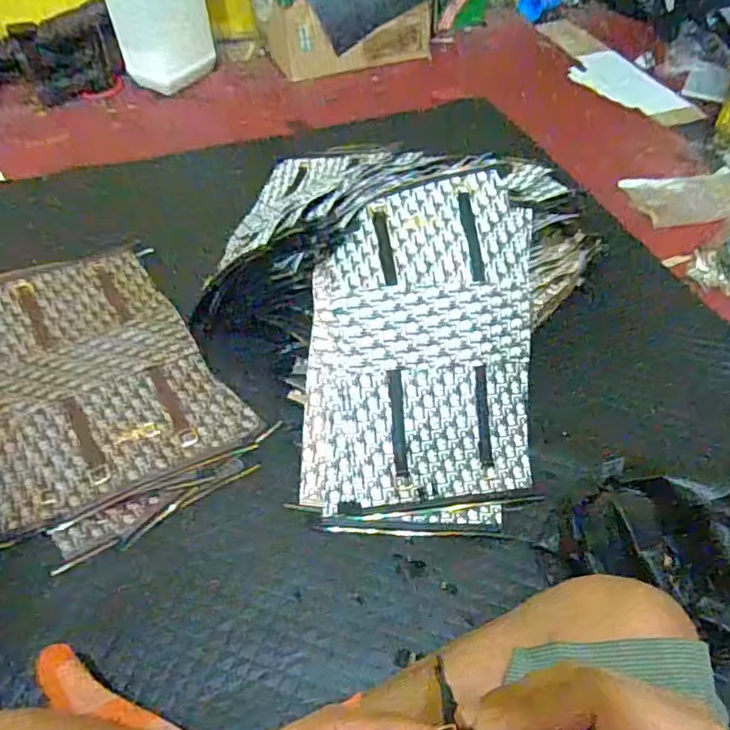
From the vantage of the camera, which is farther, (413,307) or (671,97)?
(671,97)

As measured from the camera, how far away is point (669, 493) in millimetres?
630

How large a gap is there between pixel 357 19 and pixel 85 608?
5.009 feet

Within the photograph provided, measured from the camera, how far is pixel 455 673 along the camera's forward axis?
0.423 metres

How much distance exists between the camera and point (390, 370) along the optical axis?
67.6cm

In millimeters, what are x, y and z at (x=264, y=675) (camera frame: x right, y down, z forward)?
(-101, 314, 561)

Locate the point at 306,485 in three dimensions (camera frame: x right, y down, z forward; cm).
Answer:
(-6.8, 14.7, 69.2)

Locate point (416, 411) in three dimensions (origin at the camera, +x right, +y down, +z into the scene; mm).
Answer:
(63, 58, 689)

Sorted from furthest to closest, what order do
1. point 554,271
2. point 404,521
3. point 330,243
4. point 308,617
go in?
point 554,271 > point 330,243 > point 404,521 > point 308,617

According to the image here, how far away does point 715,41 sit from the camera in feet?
5.641

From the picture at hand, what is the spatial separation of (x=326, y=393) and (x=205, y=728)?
14.30 inches

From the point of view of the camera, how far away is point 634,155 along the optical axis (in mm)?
1457

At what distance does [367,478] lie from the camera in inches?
26.49

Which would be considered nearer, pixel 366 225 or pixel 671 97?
pixel 366 225

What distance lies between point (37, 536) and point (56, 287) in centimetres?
41.6

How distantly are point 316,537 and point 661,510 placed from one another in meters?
0.404

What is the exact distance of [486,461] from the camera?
0.701 meters

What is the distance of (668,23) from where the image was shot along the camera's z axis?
177.9 cm

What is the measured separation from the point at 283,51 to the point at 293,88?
74 millimetres

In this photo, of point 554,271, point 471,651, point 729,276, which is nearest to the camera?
point 471,651

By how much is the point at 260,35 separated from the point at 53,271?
0.926 meters

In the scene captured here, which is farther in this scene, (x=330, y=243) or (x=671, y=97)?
(x=671, y=97)

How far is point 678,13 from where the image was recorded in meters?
1.795
